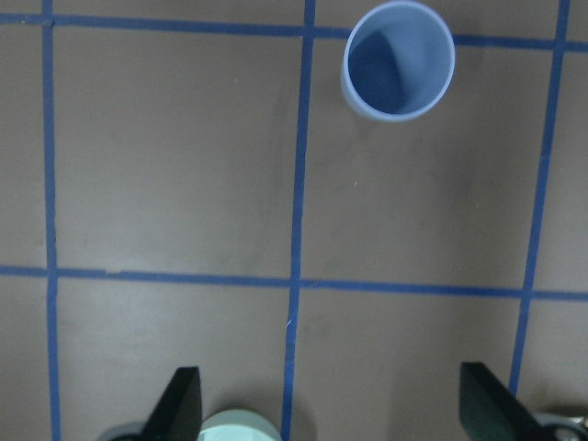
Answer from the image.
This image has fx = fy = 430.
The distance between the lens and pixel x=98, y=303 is 43.3 cm.
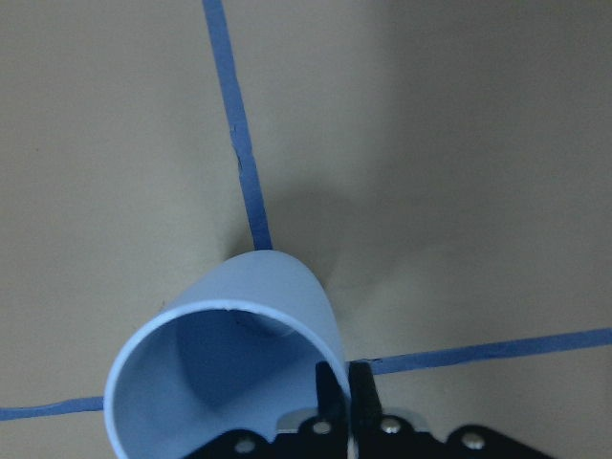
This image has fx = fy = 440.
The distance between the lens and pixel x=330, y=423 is 11.5 cm.
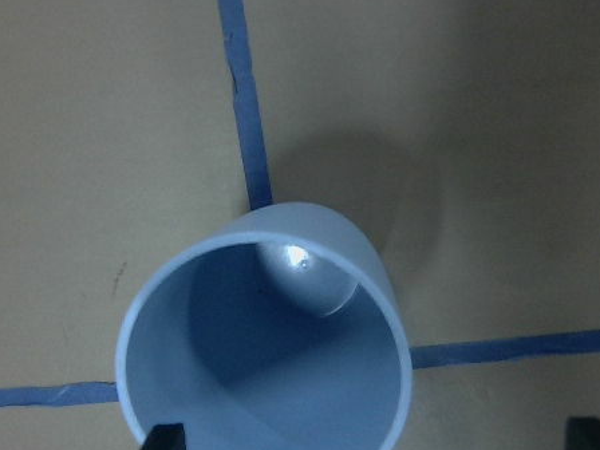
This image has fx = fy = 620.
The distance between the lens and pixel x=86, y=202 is 26.9 cm.
